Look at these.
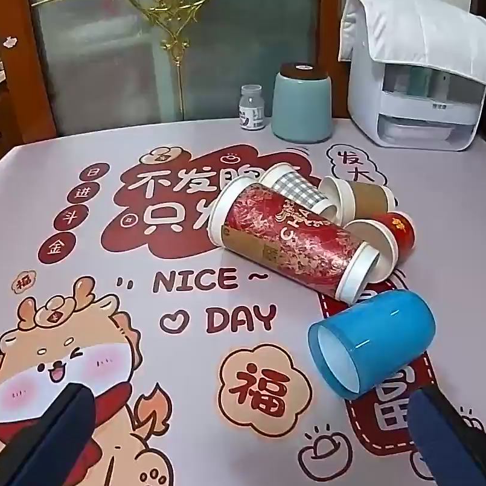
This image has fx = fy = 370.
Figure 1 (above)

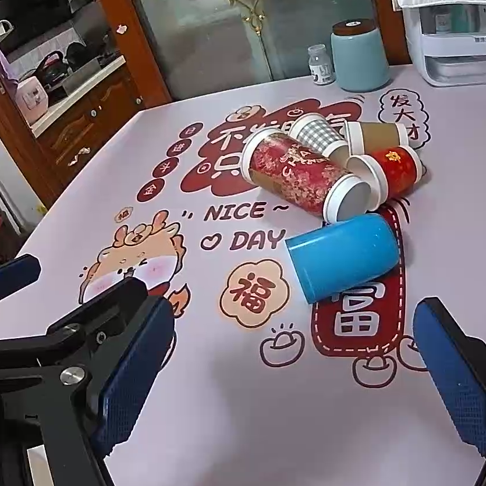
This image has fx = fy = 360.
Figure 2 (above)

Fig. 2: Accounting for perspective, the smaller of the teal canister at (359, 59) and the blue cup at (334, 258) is the blue cup.
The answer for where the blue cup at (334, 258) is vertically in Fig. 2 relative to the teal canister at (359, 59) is down.
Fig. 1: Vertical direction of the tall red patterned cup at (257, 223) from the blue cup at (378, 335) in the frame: up
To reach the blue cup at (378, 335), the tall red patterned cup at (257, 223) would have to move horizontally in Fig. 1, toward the right.
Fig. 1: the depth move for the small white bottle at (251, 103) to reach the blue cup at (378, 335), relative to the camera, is closer
